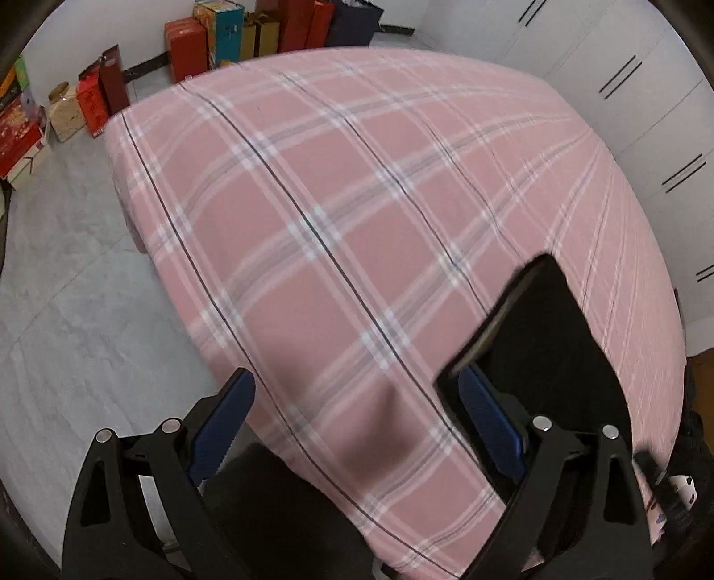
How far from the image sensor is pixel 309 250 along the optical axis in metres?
0.177

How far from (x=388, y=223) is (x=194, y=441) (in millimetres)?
186

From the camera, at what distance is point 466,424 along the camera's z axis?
0.585 feet

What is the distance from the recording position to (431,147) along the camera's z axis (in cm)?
24.9

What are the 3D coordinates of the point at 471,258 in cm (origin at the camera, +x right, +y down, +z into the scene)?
(10.2, -2.8, 22.5)

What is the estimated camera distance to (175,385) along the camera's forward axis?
0.547m

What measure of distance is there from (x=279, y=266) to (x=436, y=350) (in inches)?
4.86

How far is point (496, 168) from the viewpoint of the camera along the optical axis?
0.286 m

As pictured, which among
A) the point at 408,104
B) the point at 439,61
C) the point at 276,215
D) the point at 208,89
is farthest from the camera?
the point at 439,61

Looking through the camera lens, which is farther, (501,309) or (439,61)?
(439,61)

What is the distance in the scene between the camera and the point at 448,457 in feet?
0.556

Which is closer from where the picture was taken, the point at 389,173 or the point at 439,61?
the point at 389,173

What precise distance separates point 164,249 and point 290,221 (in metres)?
0.104

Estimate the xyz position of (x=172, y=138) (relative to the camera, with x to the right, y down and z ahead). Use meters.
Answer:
(-0.171, -0.142, 0.184)

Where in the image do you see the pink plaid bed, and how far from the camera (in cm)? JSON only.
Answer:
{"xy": [338, 214], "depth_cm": 19.1}

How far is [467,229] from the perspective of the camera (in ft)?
0.768

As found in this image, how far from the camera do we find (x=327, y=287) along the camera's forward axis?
0.175 metres
